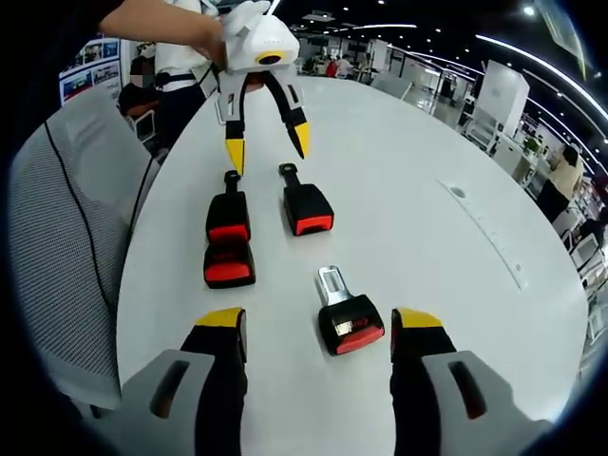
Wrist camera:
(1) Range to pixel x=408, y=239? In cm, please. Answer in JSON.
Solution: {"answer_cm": 26}
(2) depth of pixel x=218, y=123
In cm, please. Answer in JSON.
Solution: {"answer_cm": 50}
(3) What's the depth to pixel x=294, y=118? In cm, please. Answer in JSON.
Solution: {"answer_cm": 22}
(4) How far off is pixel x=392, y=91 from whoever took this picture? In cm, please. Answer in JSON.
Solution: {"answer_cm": 114}
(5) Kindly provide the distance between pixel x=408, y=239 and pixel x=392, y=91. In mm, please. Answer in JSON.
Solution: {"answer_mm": 1413}
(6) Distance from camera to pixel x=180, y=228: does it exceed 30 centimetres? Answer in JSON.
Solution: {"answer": false}
